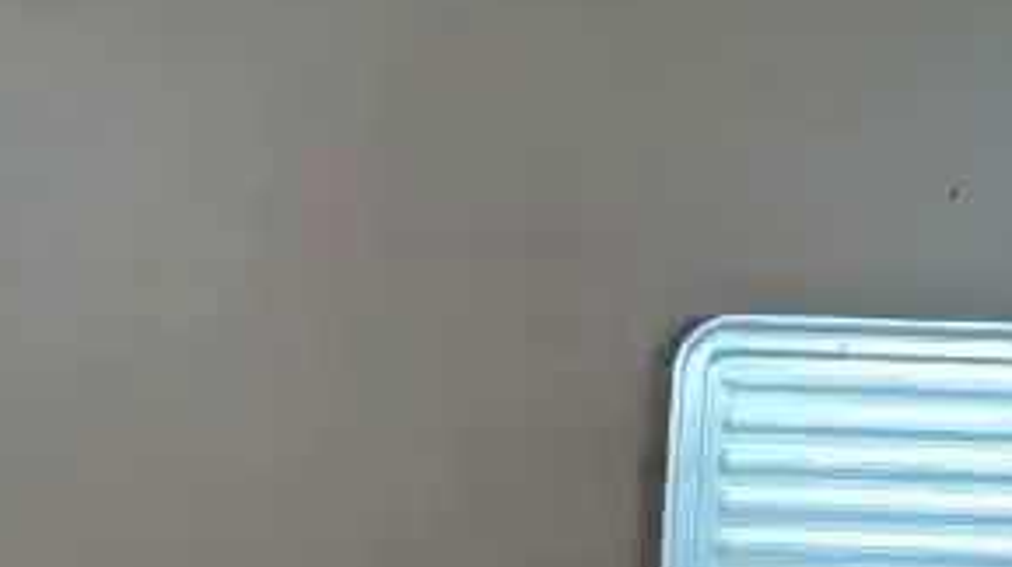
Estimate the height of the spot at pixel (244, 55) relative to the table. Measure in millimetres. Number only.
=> 0
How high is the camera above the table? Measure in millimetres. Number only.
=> 639
